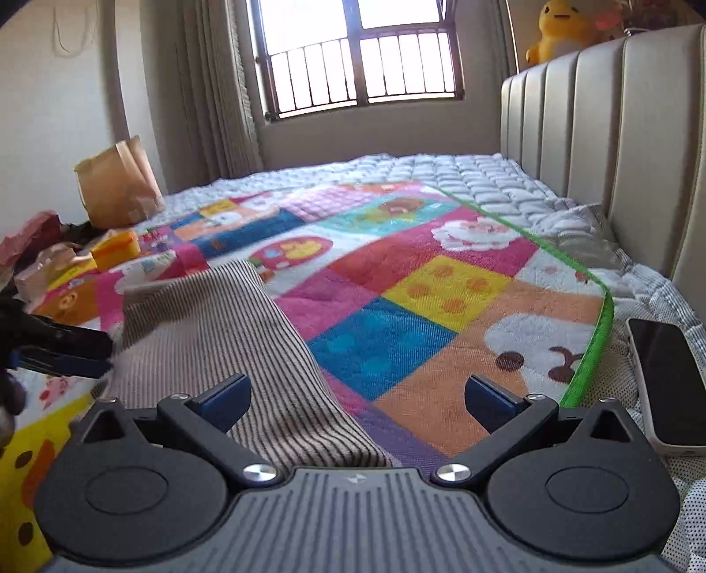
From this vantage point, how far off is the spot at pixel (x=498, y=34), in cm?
around 132.7 cm
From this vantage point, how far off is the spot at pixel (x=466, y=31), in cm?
around 143.3 cm
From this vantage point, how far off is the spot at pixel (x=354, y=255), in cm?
around 39.6 cm
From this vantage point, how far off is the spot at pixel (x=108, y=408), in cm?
around 6.7 cm
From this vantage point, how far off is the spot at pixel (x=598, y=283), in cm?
around 24.6 cm
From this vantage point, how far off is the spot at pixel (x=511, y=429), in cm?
around 7.0 cm
